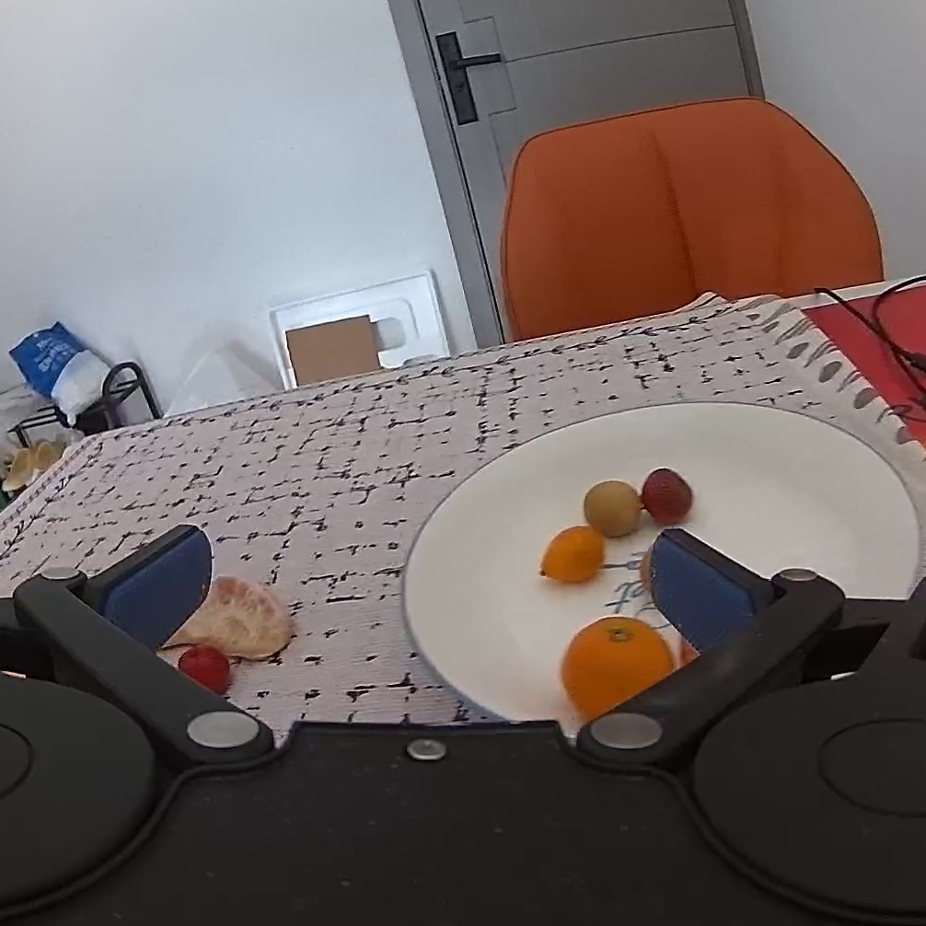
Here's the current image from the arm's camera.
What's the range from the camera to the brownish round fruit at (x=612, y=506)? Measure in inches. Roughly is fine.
about 12 inches
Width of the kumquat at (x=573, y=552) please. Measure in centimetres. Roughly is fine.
about 3 centimetres
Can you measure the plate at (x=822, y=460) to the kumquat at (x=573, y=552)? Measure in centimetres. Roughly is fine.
about 12 centimetres
